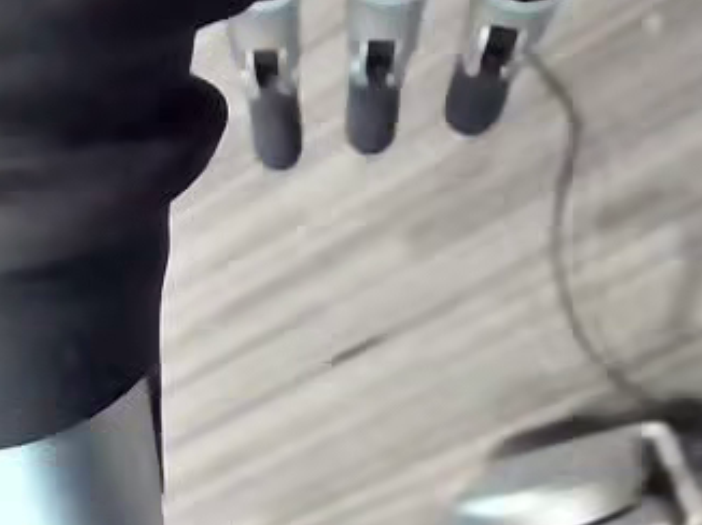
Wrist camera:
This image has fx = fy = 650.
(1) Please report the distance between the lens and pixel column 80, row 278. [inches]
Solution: approximately 2.2 inches
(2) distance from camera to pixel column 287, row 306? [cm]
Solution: approximately 66.5 centimetres
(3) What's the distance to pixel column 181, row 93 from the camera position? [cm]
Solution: approximately 5.9 centimetres
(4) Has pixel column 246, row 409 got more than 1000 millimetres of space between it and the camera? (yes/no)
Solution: no
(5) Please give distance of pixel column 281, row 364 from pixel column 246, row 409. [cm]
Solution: approximately 6.0 centimetres
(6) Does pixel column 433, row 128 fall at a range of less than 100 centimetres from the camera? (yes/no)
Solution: yes
